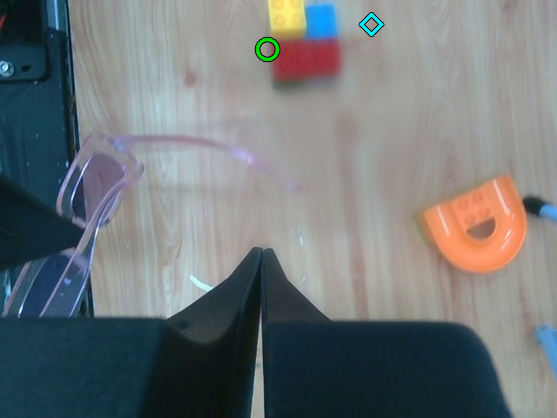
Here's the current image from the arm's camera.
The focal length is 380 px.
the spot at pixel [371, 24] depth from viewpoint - 0.391 m.
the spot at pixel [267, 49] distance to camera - 0.384 m.
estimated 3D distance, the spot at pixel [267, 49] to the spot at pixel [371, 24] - 0.113 m.
